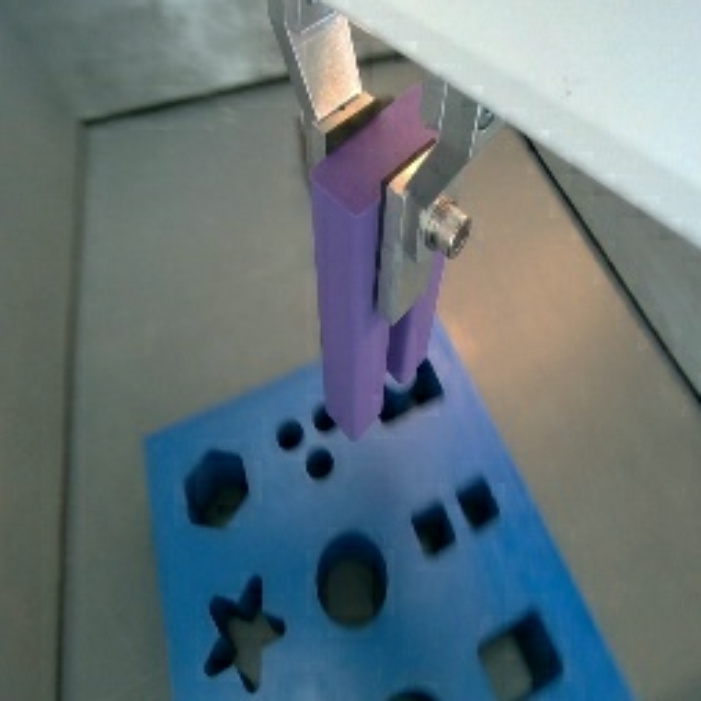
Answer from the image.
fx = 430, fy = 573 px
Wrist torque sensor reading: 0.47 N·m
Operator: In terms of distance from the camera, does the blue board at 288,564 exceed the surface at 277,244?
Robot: No
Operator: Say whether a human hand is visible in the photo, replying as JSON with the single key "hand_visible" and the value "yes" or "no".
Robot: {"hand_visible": "no"}
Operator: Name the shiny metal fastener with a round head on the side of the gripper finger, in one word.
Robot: Screw
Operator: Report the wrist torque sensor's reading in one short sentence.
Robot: The wrist torque sensor reads 0.47 N·m.
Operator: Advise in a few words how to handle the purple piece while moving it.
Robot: Grip firmly, keep upright, move slowly.
